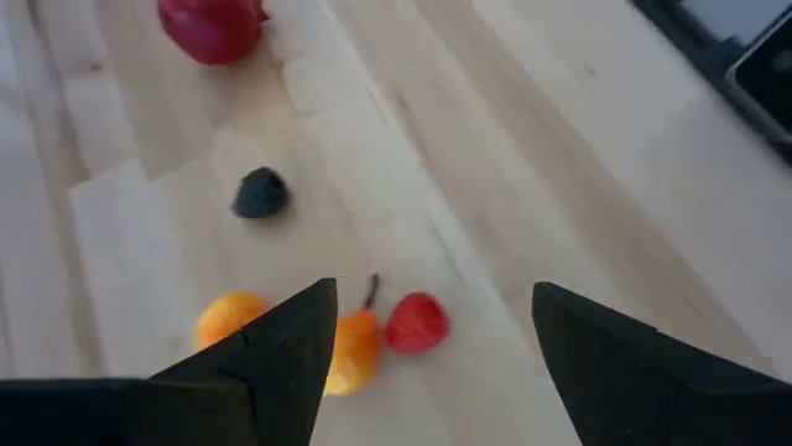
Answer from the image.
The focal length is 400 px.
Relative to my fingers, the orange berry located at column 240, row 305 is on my left.
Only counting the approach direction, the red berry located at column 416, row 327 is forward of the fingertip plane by 1.4 inches.
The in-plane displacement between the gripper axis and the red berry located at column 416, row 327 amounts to 0.1 inches left and 1.4 inches down.
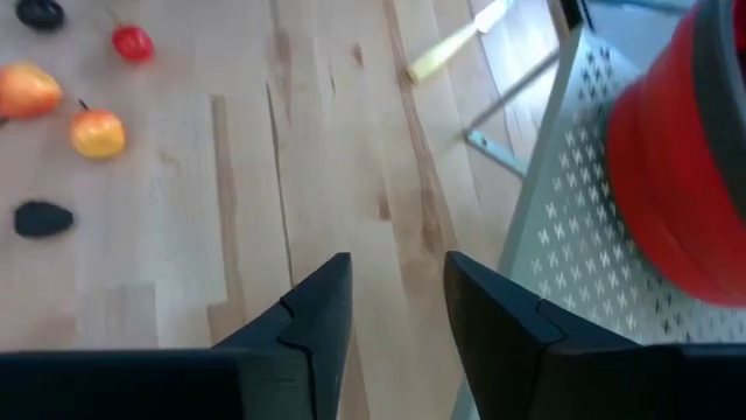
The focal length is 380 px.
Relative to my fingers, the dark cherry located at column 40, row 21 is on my left.
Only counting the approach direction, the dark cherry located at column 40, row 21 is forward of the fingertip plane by 7.1 inches.
